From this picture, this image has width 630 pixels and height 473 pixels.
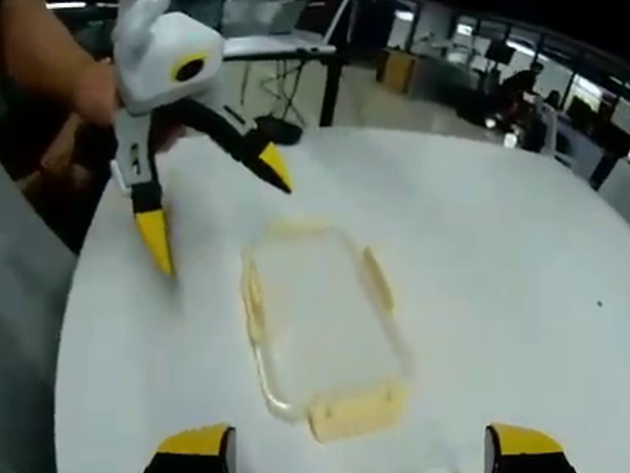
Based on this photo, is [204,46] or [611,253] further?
[611,253]

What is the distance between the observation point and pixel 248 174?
40.3 centimetres

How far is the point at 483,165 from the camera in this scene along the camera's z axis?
562mm

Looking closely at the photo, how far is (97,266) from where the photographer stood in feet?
0.833

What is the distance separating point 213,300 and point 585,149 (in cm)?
409.1

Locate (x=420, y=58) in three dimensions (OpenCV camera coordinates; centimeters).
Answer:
(135.8, -257.8, 368.7)

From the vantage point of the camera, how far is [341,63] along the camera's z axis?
711 millimetres

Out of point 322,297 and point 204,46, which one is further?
point 322,297

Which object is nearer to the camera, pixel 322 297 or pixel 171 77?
pixel 171 77

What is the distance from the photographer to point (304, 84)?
0.823 m

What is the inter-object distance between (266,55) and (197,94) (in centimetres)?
35.3

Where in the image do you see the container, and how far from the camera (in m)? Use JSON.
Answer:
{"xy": [320, 325], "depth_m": 0.229}

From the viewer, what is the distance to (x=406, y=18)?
3.732m

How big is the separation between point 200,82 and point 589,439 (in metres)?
0.442

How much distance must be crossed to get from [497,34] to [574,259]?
183.65 inches

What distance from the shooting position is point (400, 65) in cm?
384.0

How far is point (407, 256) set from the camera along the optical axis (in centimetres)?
30.4

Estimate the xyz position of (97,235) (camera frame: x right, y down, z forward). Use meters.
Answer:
(-0.245, -0.011, 0.288)
